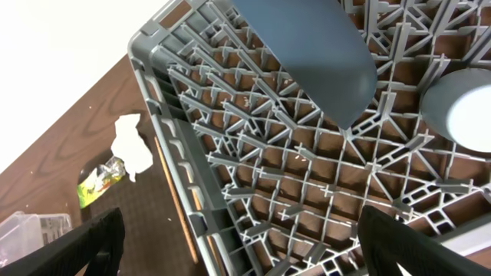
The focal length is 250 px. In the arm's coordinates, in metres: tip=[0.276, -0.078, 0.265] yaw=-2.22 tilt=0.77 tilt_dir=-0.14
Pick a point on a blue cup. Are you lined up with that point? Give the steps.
Blue cup: at (460, 106)
Where the gripper would land, going straight down: (329, 204)
Error right in the image ≈ 0.124 m
Error up in the image ≈ 0.085 m
Image right, in the arm's axes = (cos(yaw), sin(yaw)) = (cos(-2.22), sin(-2.22)) = (-0.605, -0.797)
Image up, in the arm's axes = (-sin(yaw), cos(yaw)) = (0.797, -0.605)
Move = error right × image right + error up × image up = 0.124 × (-0.605, -0.797) + 0.085 × (0.797, -0.605) = (-0.007, -0.150) m
Goal = tip + move = (0.276, -0.078) + (-0.007, -0.150) = (0.269, -0.228) m
Distance to move = √((-0.007)² + (-0.150)²) = 0.150 m
Lined up (within 0.02 m)? 0.150 ≥ 0.02, so no
